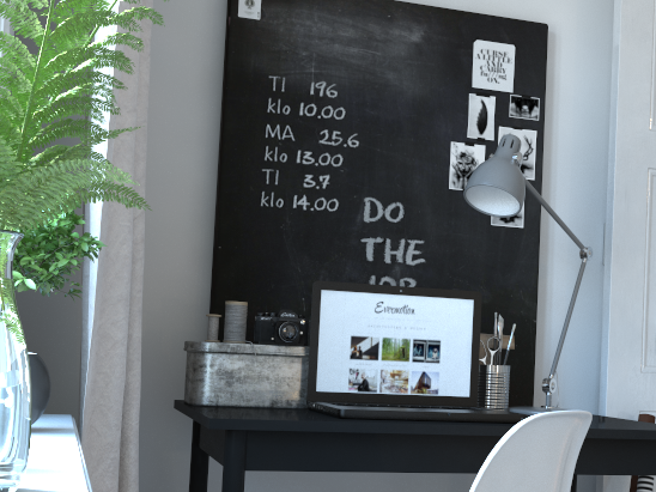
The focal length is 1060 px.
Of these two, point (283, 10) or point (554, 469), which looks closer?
point (554, 469)

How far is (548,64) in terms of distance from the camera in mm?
3220

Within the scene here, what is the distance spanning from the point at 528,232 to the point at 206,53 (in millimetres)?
1050

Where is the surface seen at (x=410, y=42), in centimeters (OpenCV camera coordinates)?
(24, -58, 306)

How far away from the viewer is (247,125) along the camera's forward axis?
2917 millimetres

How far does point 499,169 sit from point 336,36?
70cm

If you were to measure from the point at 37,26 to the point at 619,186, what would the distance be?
2.31 m

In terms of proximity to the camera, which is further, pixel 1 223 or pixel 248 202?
pixel 248 202

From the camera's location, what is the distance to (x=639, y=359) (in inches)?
120

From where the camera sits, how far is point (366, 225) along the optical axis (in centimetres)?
298

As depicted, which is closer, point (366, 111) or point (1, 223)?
point (1, 223)

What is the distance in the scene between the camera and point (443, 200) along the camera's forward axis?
304 centimetres

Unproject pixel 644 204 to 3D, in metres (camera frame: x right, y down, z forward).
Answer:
(0.93, -0.12, 3.09)

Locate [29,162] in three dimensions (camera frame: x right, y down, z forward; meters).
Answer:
(-0.30, -0.08, 1.10)

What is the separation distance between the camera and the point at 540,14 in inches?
127

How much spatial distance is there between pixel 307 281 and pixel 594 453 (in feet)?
3.09

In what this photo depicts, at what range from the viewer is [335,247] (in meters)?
2.95

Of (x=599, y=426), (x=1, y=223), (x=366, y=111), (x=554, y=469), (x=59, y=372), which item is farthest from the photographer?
(x=366, y=111)

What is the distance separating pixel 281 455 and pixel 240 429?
0.41 ft

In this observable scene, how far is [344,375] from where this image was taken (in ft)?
8.50

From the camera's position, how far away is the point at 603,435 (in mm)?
2319

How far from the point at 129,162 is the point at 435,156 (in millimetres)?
1172

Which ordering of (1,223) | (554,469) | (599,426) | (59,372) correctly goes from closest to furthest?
1. (1,223)
2. (554,469)
3. (599,426)
4. (59,372)
